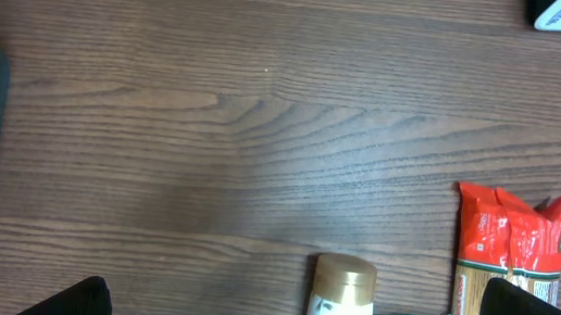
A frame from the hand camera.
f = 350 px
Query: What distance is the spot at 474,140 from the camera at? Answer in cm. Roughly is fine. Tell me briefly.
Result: Relative to the camera, the spot at 474,140 sits at a depth of 31 centimeters.
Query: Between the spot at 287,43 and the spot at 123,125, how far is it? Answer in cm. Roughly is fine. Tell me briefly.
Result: The real-world distance between the spot at 123,125 and the spot at 287,43 is approximately 16 centimeters.
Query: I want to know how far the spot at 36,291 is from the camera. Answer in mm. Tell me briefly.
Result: The spot at 36,291 is at a depth of 298 millimeters.
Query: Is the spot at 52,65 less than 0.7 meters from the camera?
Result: yes
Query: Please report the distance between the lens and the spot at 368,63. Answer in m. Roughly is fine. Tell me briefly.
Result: The camera is separated from the spot at 368,63 by 0.32 meters.
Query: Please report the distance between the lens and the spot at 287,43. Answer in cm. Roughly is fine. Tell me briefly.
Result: The camera is separated from the spot at 287,43 by 32 centimeters.
